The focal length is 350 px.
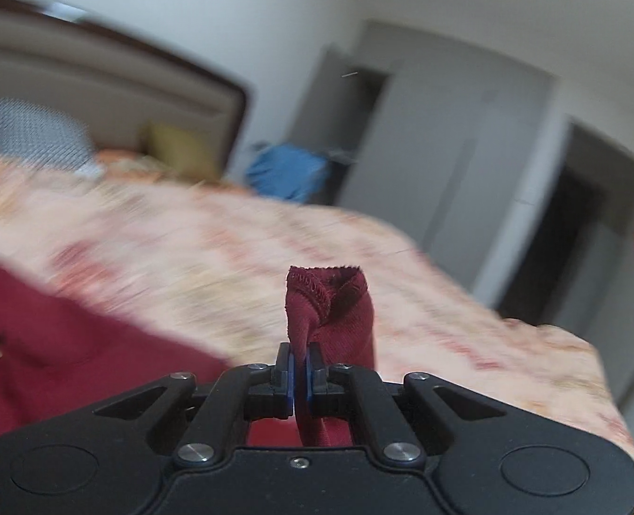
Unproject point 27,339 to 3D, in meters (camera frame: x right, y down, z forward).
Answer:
(-0.252, 0.070, 0.222)

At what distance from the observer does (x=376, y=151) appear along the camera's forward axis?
107.48 inches

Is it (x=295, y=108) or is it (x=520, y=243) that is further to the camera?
(x=295, y=108)

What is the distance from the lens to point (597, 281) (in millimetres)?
2756

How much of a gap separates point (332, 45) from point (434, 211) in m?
1.615

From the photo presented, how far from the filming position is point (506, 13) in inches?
77.49

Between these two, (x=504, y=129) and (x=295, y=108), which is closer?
(x=504, y=129)

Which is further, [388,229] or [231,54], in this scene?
[231,54]

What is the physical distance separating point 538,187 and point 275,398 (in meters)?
2.719

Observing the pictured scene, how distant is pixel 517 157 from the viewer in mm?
2235

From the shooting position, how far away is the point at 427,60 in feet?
8.190

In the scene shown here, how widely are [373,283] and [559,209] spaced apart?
3.618 m

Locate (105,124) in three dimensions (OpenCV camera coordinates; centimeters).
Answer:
(-91.6, -59.0, 124.8)

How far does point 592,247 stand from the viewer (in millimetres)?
2979

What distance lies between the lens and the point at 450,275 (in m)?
2.502

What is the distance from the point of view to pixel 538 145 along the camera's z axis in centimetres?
215.3

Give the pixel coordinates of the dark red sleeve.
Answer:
[333,314]

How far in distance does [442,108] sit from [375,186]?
2.796 ft
